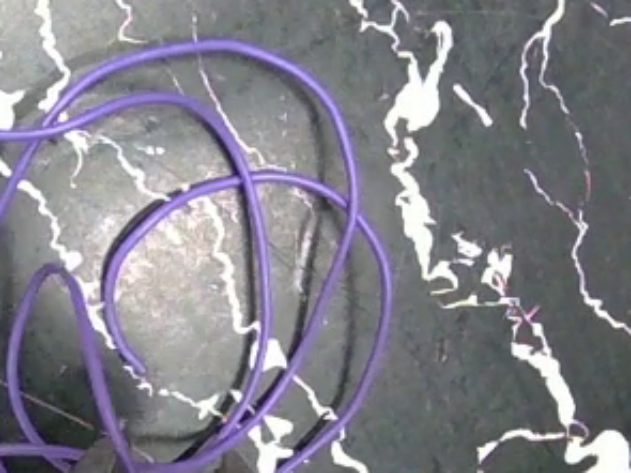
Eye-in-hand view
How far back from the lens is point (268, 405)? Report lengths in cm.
Roughly 18.1 cm.
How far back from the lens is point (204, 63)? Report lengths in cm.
Roughly 16.8 cm.
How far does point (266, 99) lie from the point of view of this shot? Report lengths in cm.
Roughly 17.3 cm.
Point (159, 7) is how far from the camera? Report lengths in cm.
Roughly 16.3 cm.
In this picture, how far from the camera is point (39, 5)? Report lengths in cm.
Roughly 15.4 cm.
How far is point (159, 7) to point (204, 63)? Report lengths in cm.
Roughly 1.2 cm.
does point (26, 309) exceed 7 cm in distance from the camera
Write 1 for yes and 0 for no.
1
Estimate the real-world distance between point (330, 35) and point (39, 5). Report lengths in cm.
Roughly 5.3 cm.
